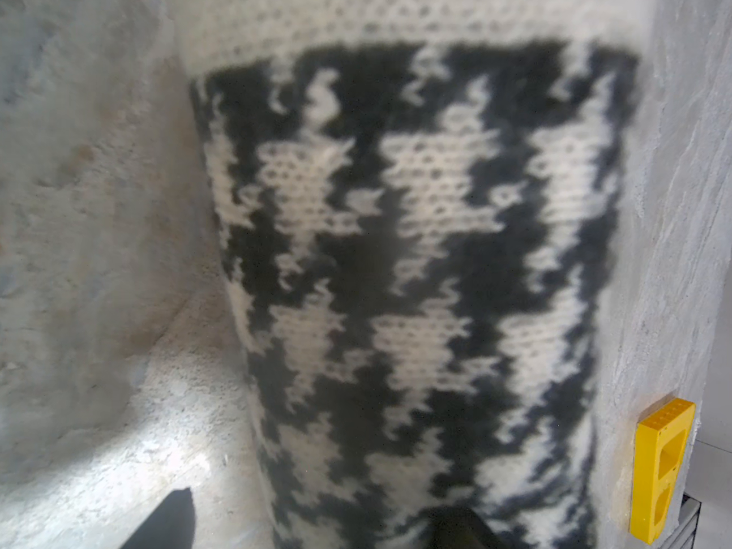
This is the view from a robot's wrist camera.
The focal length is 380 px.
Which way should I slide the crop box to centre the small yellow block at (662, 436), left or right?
right
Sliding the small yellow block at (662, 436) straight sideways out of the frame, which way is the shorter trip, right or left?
right
